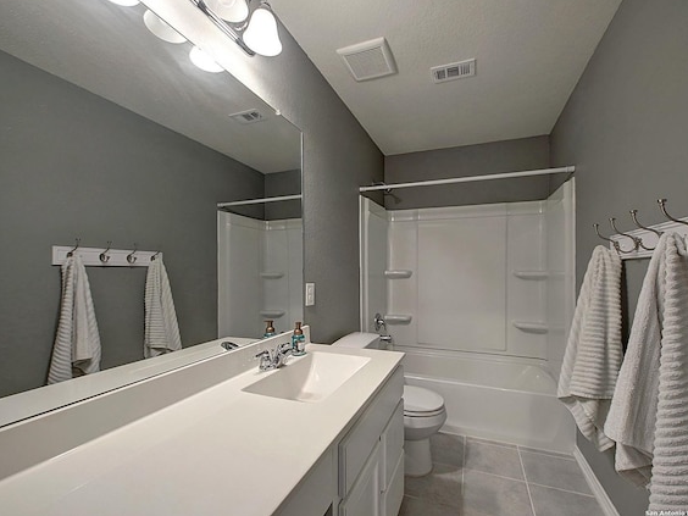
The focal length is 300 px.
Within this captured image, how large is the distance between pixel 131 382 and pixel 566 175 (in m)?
2.68

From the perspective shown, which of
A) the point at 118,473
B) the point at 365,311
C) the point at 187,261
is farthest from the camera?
the point at 365,311

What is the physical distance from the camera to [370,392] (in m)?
0.96

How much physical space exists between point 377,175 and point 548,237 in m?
1.61

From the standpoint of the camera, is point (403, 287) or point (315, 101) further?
point (403, 287)

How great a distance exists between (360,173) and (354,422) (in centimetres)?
195

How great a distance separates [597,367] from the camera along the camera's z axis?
3.72 ft

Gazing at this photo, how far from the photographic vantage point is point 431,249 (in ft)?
9.60

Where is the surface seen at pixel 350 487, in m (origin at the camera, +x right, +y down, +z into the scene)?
(0.02, 0.66, 0.87)

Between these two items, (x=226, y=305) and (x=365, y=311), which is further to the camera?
(x=365, y=311)

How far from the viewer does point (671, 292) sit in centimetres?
78

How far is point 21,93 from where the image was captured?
25.4 inches

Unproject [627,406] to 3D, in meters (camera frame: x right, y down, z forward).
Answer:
(0.86, 0.45, 0.85)

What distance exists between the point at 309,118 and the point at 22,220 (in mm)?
1357

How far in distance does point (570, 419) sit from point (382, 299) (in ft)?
5.43

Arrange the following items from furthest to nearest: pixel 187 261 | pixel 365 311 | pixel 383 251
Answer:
pixel 383 251 → pixel 365 311 → pixel 187 261

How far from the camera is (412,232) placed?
9.83 feet

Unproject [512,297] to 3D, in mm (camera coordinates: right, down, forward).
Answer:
(1558, 356, 2642)

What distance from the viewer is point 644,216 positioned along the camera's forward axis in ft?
3.59

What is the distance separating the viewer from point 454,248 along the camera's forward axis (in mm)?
2845

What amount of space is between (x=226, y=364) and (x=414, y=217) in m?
2.34

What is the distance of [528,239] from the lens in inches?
102

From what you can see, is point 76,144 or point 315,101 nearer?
point 76,144
